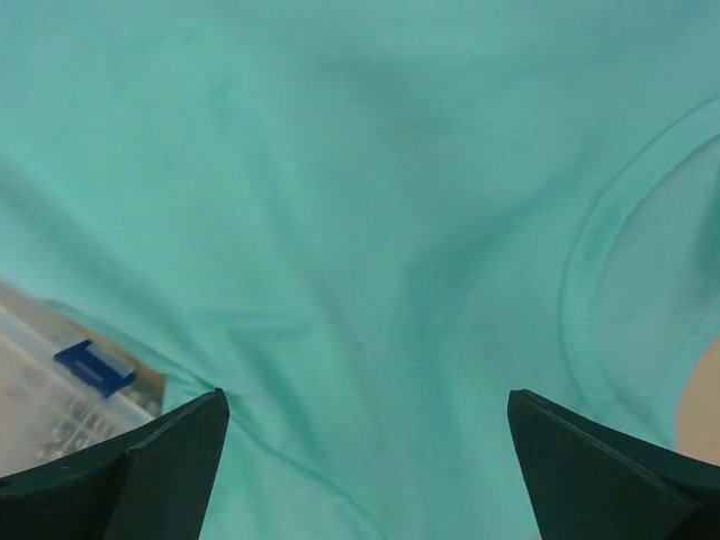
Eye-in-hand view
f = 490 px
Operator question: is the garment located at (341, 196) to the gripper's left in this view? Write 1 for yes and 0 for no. 1
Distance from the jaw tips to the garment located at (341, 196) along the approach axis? Roughly 0.098 m ahead of the tips.
